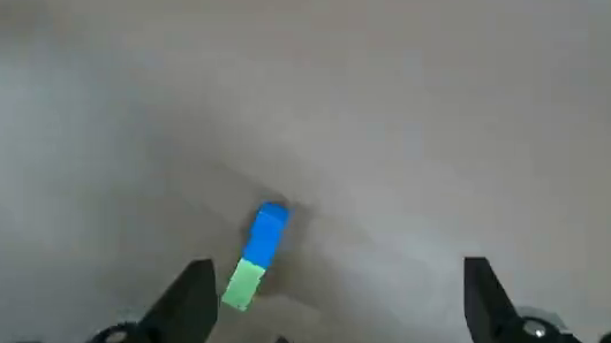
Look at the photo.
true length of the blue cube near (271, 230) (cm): 4.2
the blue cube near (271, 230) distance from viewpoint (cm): 30.5
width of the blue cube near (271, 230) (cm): 2.1
